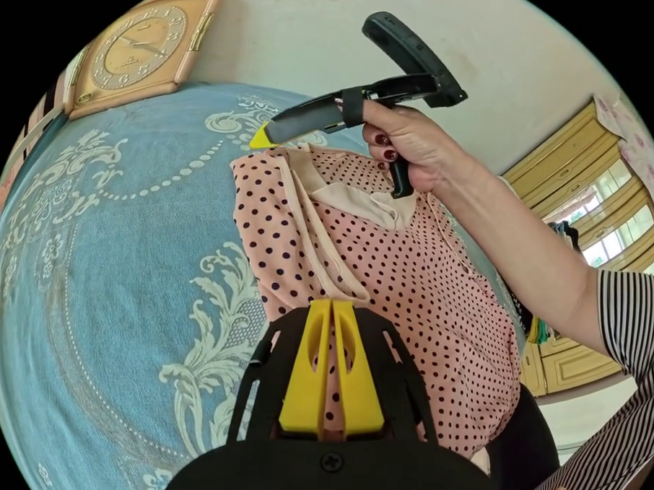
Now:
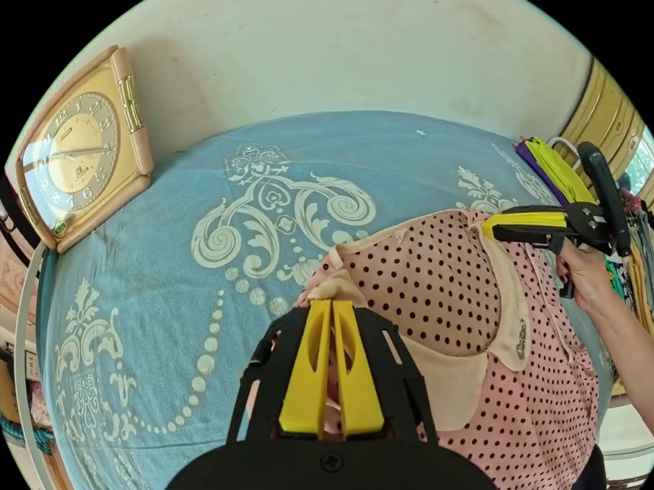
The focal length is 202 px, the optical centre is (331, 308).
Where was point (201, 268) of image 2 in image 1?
[209, 130]
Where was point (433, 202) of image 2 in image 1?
[365, 155]
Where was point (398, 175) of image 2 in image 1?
[346, 138]
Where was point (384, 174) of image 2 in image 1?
[337, 134]
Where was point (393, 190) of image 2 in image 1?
[340, 141]
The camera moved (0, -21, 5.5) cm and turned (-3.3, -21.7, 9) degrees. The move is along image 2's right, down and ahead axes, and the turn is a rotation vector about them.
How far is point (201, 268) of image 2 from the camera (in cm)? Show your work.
In image 1: (209, 130)
Lens distortion: too large to triangulate
Estimated depth ≈ 18.7 cm
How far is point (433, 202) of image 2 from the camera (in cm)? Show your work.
In image 1: (365, 155)
Lens distortion: too large to triangulate
Estimated depth ≈ 23.5 cm
